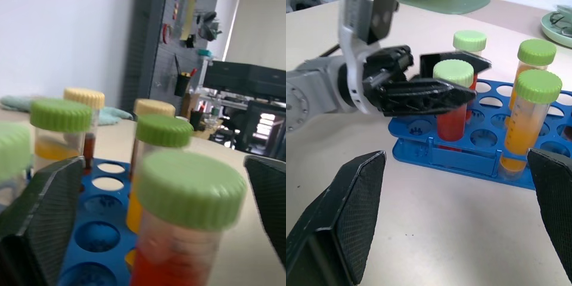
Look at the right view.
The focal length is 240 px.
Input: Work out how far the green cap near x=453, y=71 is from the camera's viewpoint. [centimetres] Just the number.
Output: 18.6
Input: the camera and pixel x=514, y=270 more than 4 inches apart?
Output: yes
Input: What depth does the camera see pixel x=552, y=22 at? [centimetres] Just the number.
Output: 51.8
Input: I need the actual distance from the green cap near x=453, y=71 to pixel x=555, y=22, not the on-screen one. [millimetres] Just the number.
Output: 471
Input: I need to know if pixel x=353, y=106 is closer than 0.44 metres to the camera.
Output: yes
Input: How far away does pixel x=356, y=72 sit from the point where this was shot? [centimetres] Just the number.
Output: 19.9
